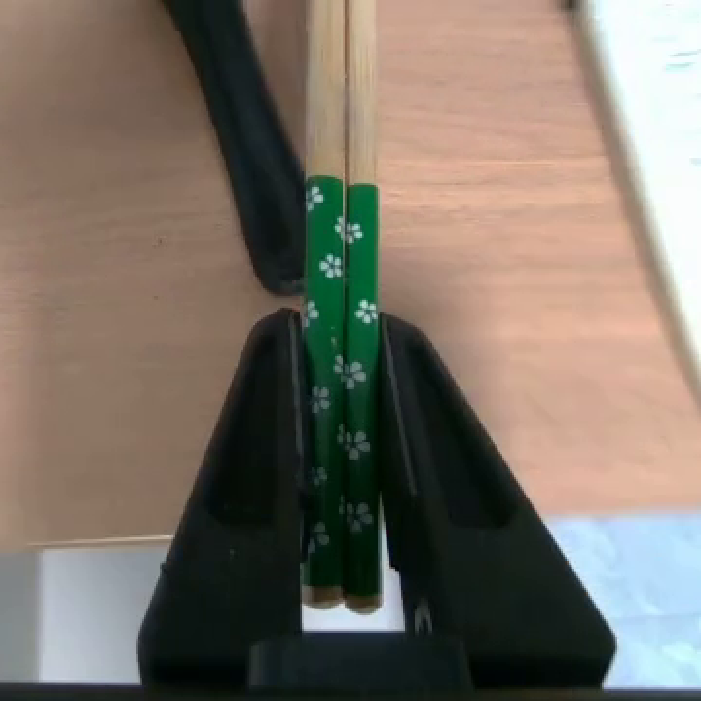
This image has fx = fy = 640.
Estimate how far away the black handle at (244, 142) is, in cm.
16.5
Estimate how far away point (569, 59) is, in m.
0.175
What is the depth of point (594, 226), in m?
0.171
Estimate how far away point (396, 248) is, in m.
0.168
